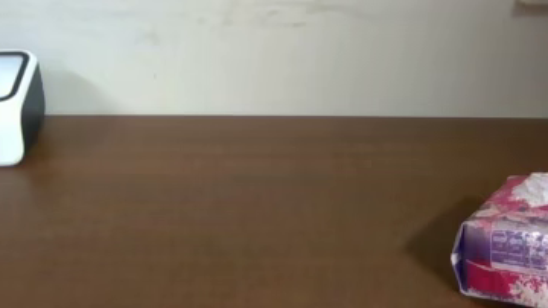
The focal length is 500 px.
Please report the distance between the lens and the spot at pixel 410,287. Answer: 14.4 in
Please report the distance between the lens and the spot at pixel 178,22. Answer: 23.1 in
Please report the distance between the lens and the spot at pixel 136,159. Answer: 20.6 in
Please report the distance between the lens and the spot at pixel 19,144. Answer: 19.1 in
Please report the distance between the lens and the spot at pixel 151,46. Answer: 23.5 in
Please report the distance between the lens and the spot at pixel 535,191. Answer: 13.9 in
